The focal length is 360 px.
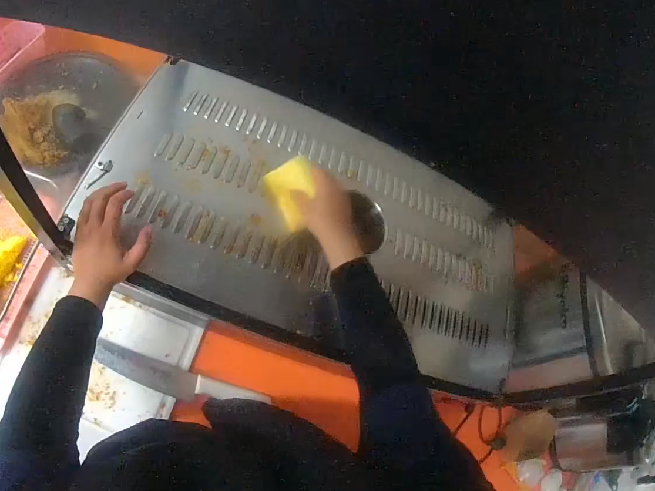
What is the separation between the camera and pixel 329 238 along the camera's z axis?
1.705 feet

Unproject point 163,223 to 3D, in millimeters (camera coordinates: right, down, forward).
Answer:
(-235, -31, 481)

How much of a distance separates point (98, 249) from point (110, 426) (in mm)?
301

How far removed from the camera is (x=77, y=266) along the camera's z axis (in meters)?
0.364

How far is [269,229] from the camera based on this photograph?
0.550 metres

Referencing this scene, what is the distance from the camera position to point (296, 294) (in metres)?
0.533

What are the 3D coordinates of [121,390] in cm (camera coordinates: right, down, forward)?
(-30.7, 23.7, 46.6)

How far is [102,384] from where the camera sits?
455mm

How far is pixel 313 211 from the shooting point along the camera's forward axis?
0.528m

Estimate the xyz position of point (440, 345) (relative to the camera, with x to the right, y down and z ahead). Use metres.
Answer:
(0.213, 0.176, 0.615)

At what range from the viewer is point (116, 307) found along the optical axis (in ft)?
1.679

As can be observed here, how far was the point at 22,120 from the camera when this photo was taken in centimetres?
48.7

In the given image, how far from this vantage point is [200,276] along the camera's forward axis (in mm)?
480
